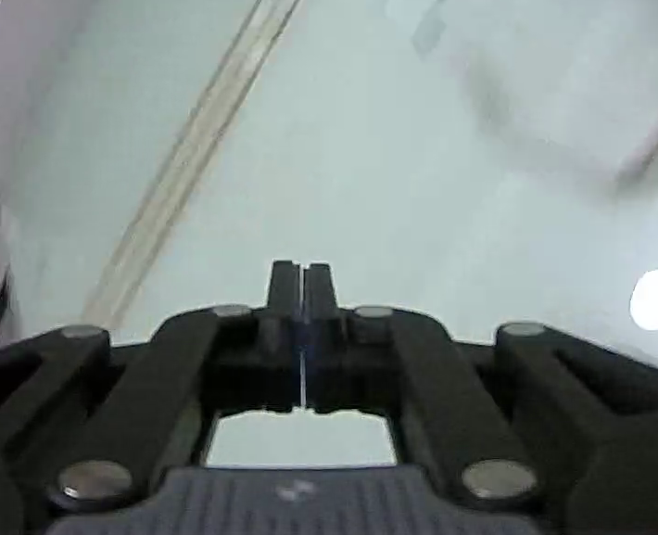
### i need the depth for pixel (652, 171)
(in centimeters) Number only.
25.2

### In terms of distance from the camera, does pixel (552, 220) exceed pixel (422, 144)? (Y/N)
N.

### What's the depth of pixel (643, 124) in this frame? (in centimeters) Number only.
25.8

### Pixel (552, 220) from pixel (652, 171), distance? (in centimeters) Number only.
4.9

